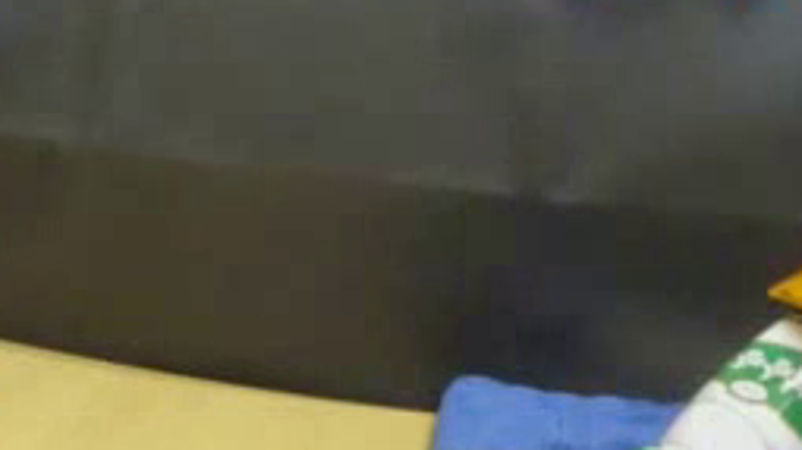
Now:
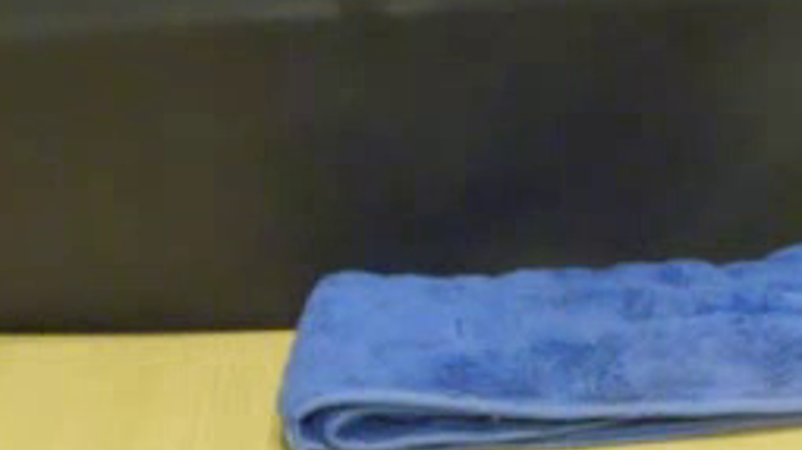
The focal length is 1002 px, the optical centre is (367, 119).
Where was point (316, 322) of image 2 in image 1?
[453, 407]
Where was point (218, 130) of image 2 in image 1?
[410, 259]
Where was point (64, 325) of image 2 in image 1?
[256, 381]
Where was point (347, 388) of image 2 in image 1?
out of view
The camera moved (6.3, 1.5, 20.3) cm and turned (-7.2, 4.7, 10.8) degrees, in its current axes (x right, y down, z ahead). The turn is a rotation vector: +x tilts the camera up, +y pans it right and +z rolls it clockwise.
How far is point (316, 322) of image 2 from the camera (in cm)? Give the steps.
In image 1: (453, 407)
Lens distortion: too large to triangulate
Depth ≈ 49.6 cm
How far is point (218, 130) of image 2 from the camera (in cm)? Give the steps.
In image 1: (410, 259)
Lens distortion: too large to triangulate
Depth ≈ 52.4 cm
